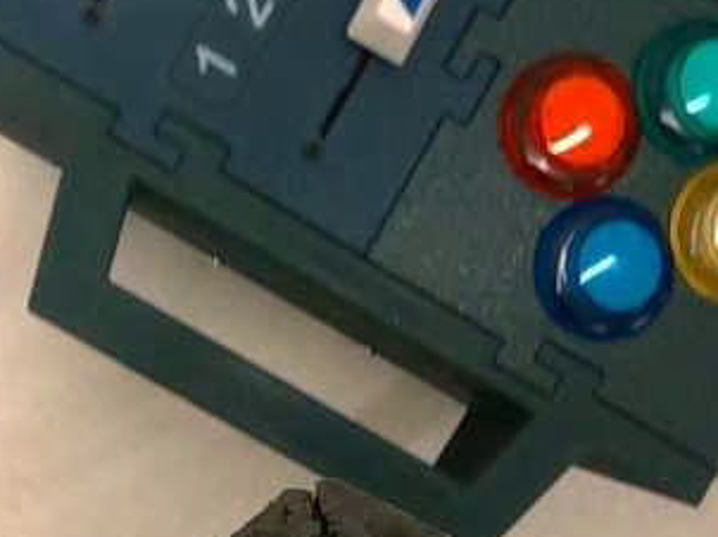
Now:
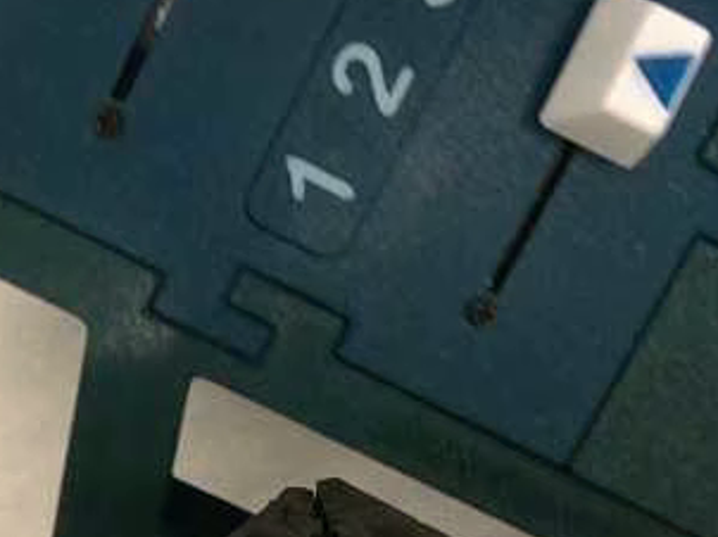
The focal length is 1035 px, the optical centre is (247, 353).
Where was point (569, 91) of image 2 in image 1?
[362, 14]
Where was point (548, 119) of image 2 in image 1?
[351, 32]
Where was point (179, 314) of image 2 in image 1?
[127, 138]
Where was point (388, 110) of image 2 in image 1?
[258, 24]
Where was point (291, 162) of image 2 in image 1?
[199, 48]
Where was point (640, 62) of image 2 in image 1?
out of view
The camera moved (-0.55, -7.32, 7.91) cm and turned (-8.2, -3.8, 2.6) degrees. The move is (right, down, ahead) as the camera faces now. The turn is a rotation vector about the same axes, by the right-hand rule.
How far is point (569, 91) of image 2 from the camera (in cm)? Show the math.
Same point in image 1: (362, 14)
Lens distortion: small
Without the rotation = (362, 14) rotated by (8.2, 3.8, -2.6) degrees = (421, -171)
Disparity in y = -171 - 91 = -262 px
Pixels from centre = -171 - 353 = -524 px
Depth = (focal length * move down - pixels from centre * move ahead) / disparity = (1035 * (-7.32) - (-524) * 7.91) / (-262) = (-7576.2 - (-4144.84)) / (-262) = -3431.36 / (-262) = 13.1 cm
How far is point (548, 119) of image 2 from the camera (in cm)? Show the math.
Same point in image 1: (351, 32)
Lens distortion: small
Without the rotation = (351, 32) rotated by (8.2, 3.8, -2.6) degrees = (410, -149)
Disparity in y = -149 - 119 = -268 px
Pixels from centre = -149 - 353 = -502 px
Depth = (focal length * move down - pixels from centre * move ahead) / disparity = (1035 * (-7.32) - (-502) * 7.91) / (-268) = (-7576.2 - (-3970.82)) / (-268) = -3605.38 / (-268) = 13.5 cm
